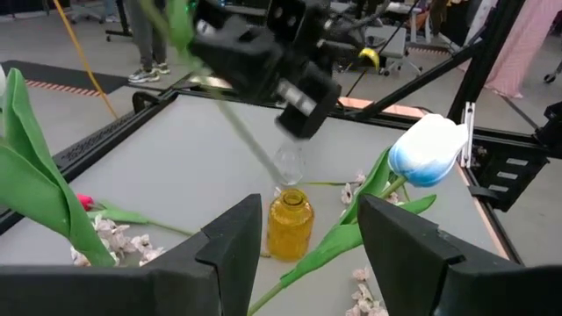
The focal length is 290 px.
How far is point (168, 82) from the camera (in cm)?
307.4
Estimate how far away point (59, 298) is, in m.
0.04
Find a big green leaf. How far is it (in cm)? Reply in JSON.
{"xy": [24, 135], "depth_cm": 13.0}
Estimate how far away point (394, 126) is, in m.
0.73
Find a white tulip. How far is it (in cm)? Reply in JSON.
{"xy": [424, 152], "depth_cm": 16.0}
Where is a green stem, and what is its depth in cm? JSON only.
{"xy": [154, 223], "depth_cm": 42.6}
